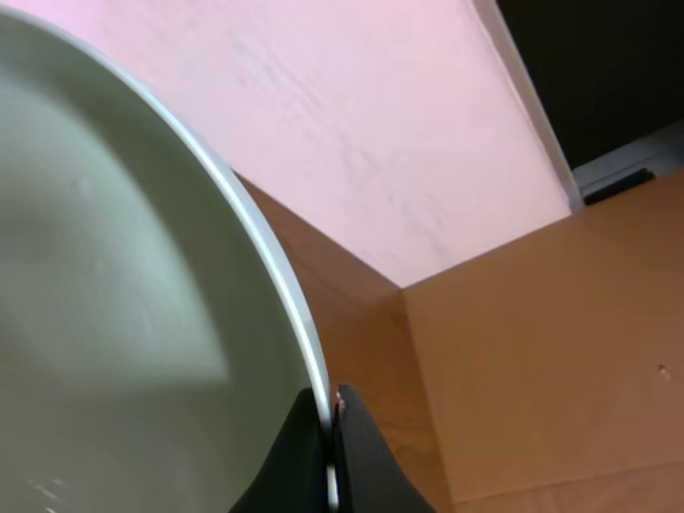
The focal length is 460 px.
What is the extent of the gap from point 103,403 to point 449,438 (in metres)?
0.79

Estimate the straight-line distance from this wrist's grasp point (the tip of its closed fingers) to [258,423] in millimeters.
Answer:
25

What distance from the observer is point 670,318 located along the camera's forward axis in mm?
726

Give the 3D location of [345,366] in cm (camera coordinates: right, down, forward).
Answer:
(0.4, 16.2, 68.2)

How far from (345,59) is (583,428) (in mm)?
646

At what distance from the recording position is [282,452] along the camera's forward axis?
0.07 meters

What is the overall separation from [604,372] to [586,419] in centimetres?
7.9

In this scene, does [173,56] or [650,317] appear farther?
[650,317]

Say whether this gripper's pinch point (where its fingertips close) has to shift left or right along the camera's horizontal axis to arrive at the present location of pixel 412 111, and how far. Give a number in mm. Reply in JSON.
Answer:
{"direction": "right", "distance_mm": 98}

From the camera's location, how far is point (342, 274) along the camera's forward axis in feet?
2.63

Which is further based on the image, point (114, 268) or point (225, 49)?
point (225, 49)

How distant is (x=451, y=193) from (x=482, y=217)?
0.11 metres

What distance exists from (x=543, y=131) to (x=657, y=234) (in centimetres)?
28.0

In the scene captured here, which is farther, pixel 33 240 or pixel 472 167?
pixel 472 167

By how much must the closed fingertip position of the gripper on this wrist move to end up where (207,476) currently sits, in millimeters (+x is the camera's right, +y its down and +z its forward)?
(-32, 26, 30)

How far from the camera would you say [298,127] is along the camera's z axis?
595mm

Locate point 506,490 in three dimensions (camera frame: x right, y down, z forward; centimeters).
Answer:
(26.1, 37.3, 74.9)

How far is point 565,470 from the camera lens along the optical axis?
0.72 m

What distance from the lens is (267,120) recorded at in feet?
1.88

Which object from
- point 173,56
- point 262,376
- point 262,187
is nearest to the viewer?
point 262,376

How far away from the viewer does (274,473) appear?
0.06 m

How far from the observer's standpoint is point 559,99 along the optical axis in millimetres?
714

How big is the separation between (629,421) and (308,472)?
80.0 cm

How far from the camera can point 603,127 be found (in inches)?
30.79

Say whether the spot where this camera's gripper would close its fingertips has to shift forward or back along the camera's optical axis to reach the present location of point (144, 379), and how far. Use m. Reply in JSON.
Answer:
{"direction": "forward", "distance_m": 0.030}

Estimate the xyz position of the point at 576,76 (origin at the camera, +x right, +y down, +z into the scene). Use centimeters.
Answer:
(34.1, -26.3, 68.8)

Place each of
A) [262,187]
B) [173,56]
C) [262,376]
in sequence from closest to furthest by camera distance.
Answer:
[262,376]
[173,56]
[262,187]
